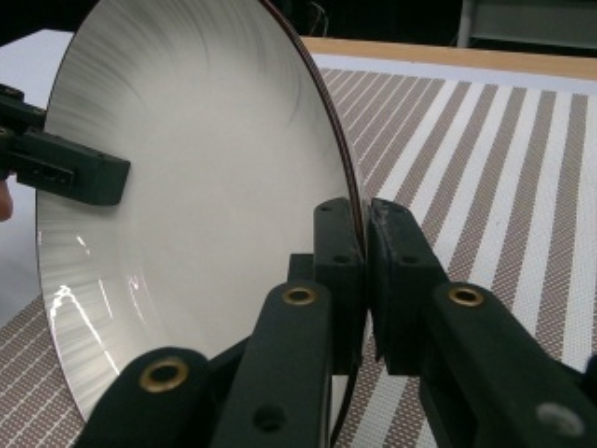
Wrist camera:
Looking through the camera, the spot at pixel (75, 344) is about 18.4 cm away.
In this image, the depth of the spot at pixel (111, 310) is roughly 18.7 cm.
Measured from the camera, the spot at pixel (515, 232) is 21.5 cm away.
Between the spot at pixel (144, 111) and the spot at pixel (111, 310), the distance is 9.0 cm.
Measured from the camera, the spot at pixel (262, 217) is 14.8 cm away.
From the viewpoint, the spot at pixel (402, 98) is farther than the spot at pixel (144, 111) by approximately 16.4 cm.
